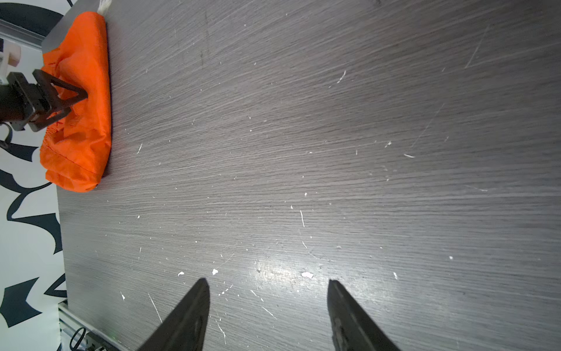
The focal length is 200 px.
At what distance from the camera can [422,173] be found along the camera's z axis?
159 millimetres

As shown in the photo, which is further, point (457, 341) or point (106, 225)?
point (106, 225)

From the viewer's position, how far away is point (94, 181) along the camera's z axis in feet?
1.316

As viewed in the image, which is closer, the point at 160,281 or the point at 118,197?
the point at 160,281

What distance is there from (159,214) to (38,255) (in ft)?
1.827

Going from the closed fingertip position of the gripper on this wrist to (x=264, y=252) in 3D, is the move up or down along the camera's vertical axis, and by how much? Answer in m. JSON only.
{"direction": "down", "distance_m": 0.033}

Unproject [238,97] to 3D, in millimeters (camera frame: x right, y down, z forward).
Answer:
(-37, -92, 242)

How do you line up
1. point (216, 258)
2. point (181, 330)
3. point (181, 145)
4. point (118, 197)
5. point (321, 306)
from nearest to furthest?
point (181, 330)
point (321, 306)
point (216, 258)
point (181, 145)
point (118, 197)

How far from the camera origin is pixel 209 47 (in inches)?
10.25

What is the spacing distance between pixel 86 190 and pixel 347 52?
0.528 meters

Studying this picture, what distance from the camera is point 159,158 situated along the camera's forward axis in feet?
1.062

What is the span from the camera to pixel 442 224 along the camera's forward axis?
0.154 meters

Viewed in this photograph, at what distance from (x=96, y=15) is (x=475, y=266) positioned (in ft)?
2.094

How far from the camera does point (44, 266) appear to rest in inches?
22.63

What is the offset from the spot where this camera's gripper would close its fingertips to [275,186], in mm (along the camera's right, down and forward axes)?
(10, -41, 129)

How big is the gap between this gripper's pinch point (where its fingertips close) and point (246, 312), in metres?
0.196

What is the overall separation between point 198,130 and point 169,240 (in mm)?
175

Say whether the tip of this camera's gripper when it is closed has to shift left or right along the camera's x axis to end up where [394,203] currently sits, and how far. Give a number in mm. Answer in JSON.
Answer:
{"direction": "right", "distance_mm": 110}

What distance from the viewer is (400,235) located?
0.168 meters

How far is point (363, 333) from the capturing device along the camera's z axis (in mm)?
61

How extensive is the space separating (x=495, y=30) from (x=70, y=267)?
87.4 centimetres

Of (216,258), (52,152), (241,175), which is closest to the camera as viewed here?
(241,175)

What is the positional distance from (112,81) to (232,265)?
0.401m

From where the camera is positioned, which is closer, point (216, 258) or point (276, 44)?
point (276, 44)

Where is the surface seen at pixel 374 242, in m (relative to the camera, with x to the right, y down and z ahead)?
(0.097, 0.055, 0.178)

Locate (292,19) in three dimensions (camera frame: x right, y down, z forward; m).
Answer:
(0.026, -0.154, 0.204)

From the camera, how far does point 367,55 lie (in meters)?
0.174
